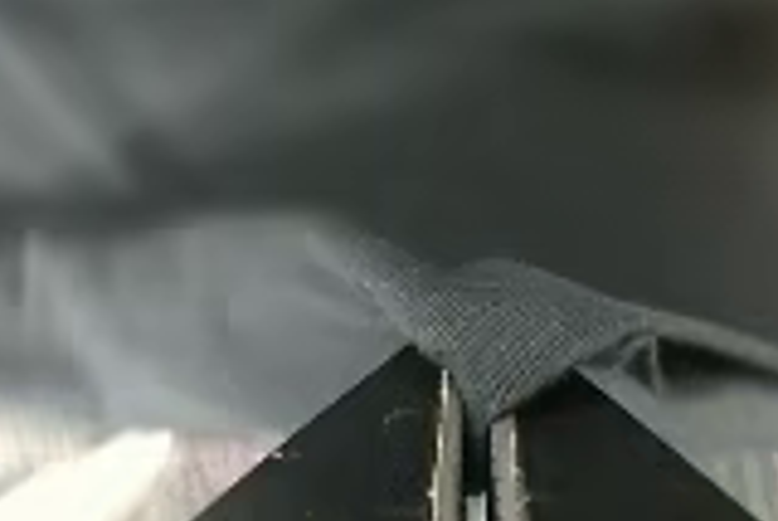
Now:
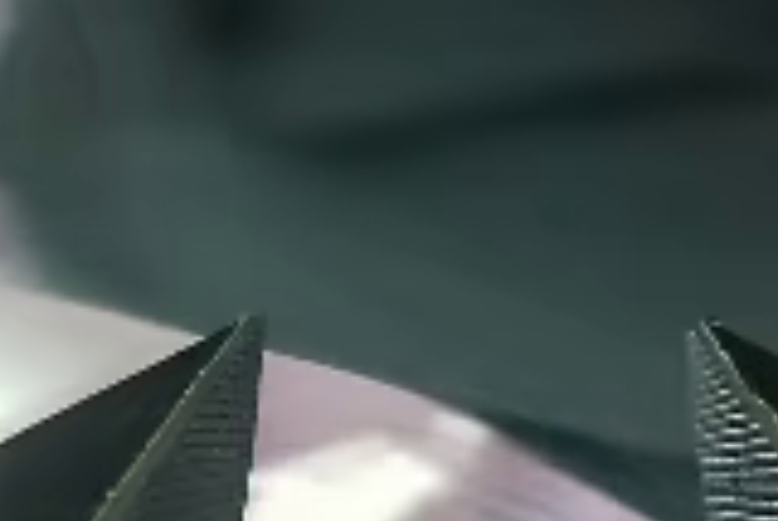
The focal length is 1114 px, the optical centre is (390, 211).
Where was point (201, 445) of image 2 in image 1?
on the gripper
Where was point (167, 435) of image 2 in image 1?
on the gripper
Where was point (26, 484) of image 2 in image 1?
on the gripper
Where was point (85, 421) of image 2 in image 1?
on the gripper
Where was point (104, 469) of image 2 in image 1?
on the gripper
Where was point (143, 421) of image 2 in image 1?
on the gripper
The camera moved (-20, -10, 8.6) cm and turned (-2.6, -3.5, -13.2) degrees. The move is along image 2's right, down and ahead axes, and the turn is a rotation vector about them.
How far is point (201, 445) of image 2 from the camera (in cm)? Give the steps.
Same point in image 1: it moves with the camera, so can't triangulate
Depth ≈ 15.0 cm
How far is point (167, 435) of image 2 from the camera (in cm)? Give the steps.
Same point in image 1: it moves with the camera, so can't triangulate
Depth ≈ 14.1 cm
